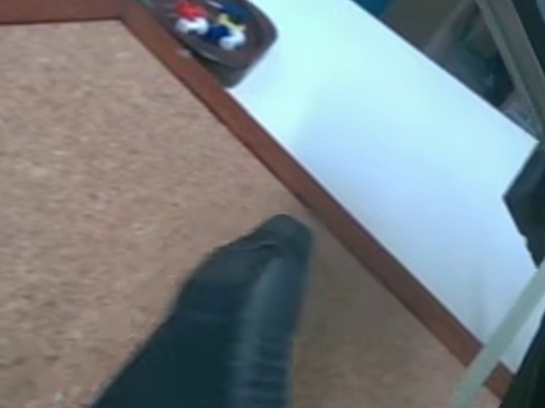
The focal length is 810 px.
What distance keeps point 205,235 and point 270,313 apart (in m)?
0.19

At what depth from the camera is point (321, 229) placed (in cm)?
31.5

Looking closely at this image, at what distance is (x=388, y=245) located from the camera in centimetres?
35.3

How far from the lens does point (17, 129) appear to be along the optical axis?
0.26 m

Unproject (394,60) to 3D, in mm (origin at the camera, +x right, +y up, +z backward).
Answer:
(92, 108, -590)

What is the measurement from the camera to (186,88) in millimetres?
340

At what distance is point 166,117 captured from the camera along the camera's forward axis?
31.2 cm

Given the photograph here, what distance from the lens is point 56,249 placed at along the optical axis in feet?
0.75

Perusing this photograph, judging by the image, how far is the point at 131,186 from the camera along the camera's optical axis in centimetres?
26.8

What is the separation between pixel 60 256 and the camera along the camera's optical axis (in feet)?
0.74

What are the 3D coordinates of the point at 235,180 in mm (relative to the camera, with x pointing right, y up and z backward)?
(-13, 9, -308)

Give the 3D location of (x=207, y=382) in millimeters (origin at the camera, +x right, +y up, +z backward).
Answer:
(-5, -15, -71)

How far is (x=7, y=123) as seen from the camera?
0.26 meters

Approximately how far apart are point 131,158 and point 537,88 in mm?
171
